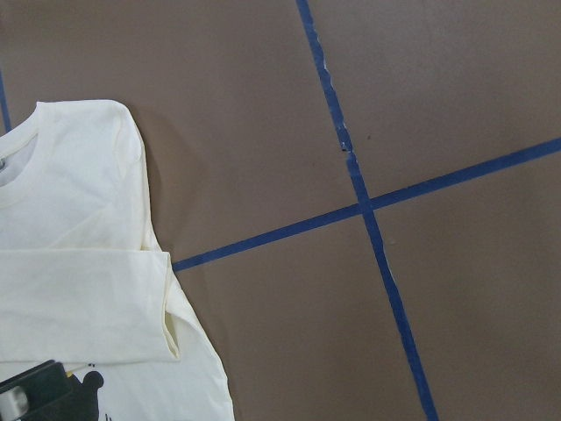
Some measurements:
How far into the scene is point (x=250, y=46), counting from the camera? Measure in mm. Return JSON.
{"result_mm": 404}
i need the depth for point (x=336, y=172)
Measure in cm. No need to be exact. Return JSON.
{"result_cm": 37}
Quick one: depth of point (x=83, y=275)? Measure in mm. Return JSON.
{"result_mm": 455}
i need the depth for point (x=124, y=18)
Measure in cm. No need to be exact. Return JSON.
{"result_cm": 46}
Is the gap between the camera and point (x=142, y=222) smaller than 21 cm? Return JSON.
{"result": false}
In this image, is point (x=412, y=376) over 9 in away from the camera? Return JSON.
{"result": true}
